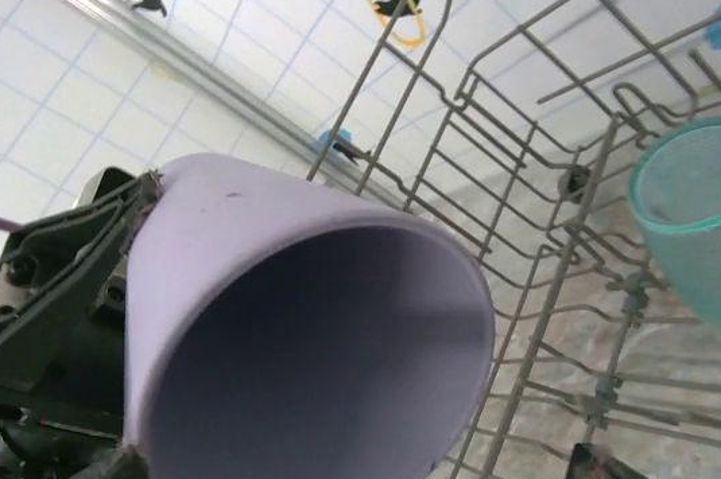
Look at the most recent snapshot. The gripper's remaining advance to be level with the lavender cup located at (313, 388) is 7 centimetres.
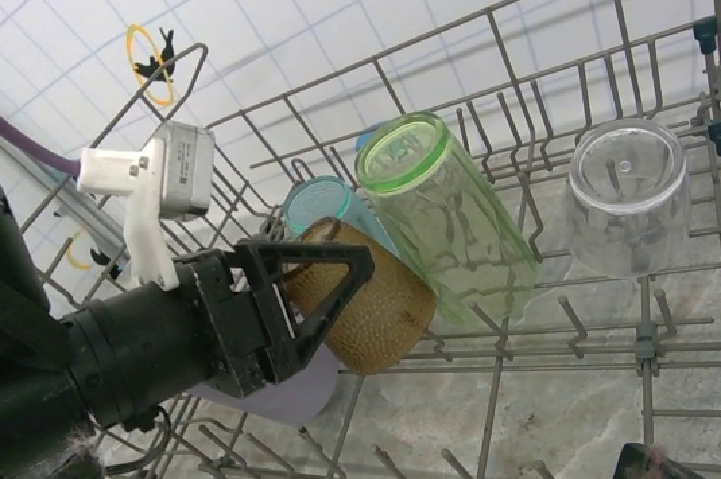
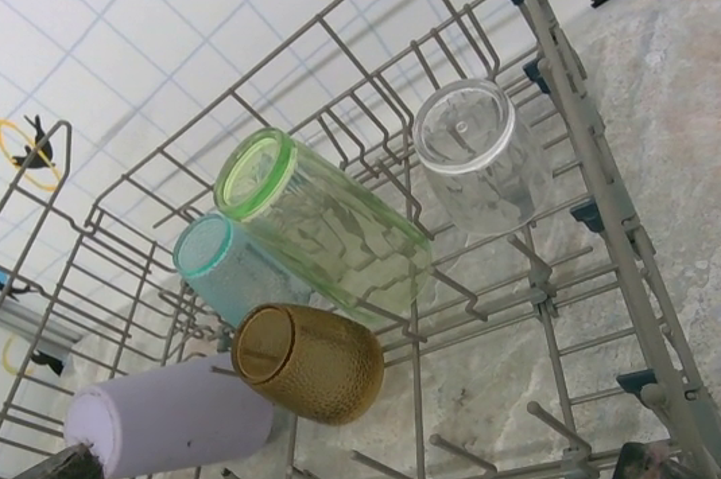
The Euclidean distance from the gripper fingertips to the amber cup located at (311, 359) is 21 centimetres.
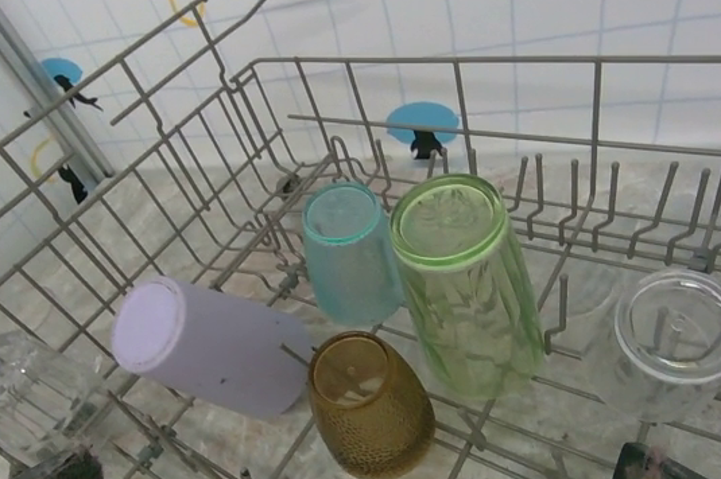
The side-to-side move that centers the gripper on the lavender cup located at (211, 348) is 8 centimetres left.
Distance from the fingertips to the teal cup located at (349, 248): 26 centimetres.
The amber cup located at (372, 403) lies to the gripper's right.
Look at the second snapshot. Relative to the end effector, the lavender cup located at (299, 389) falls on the left.
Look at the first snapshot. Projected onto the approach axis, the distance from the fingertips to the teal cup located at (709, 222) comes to 12 centimetres.
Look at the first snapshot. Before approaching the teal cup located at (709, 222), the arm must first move 14 centimetres right and 1 centimetre up.
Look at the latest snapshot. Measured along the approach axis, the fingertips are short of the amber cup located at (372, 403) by 15 centimetres.
